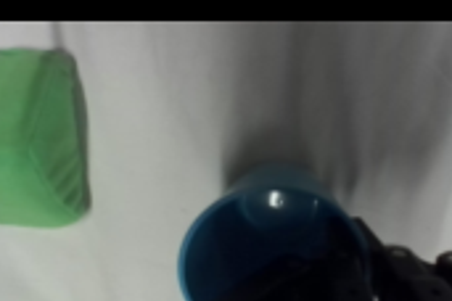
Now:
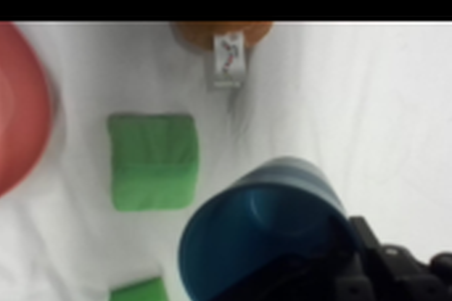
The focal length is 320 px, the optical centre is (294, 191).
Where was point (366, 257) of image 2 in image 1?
on the gripper
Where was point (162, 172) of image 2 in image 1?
out of view
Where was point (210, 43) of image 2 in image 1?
out of view
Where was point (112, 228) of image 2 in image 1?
out of view
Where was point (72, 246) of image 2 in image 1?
out of view
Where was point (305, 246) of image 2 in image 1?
moved
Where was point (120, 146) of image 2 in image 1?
out of view
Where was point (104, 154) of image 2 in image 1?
out of view
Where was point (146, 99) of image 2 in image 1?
out of view
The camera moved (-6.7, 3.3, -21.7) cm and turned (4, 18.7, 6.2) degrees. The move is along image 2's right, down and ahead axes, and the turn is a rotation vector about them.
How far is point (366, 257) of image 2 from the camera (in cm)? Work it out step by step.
In image 1: it moves with the camera, so can't triangulate
Estimated depth ~ 12.2 cm
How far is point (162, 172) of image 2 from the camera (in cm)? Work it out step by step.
In image 1: out of view, so can't triangulate
Estimated depth ~ 30.2 cm
